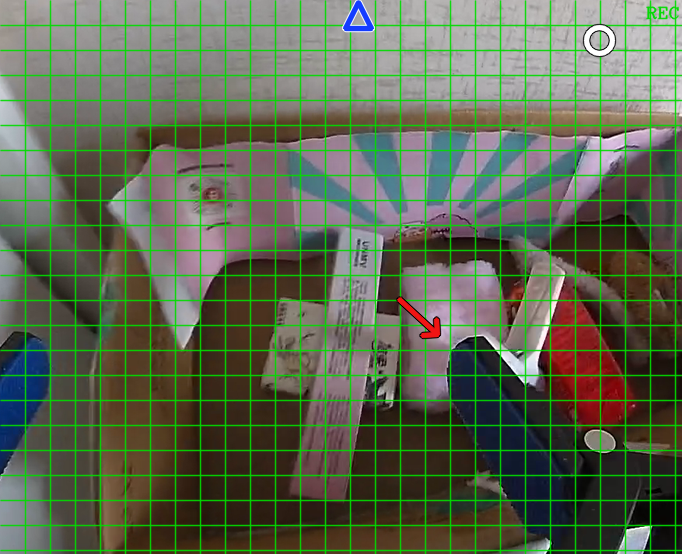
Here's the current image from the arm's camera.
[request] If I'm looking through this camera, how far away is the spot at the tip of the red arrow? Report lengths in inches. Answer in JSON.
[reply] {"value_in": 8.3}
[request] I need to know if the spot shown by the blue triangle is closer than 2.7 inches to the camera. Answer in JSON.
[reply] {"value": false}
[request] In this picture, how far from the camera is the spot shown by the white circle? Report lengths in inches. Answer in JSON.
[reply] {"value_in": 7.3}
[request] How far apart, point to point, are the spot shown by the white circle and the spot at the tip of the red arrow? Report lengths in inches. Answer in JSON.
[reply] {"value_in": 6.3}
